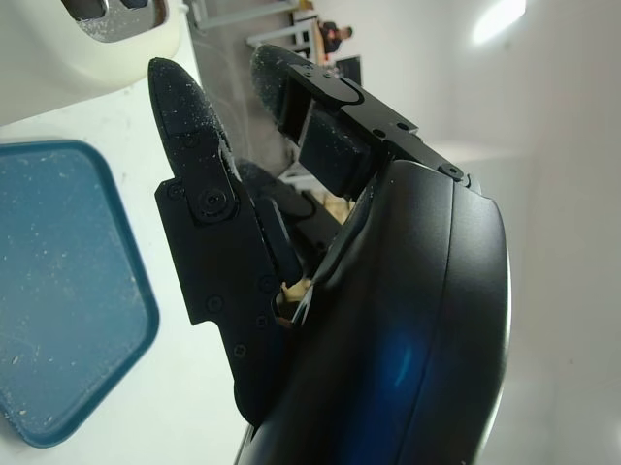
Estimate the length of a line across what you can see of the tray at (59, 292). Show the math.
Real size ≈ 26.5 cm
Edge pixels: (80, 141), (80, 425)
Size in pixels = 425 - 141 = 284 px
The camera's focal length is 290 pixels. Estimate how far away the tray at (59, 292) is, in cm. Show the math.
Distance = focal length * real size / size in pixels = 290 * 26.5 / 284 = 27.1 cm
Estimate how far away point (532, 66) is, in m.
2.87
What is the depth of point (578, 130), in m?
2.53
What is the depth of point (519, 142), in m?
3.19
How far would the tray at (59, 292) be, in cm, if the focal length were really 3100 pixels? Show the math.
Distance = focal length * real size / size in pixels = 3100 * 26.5 / 284 = 289.3 cm
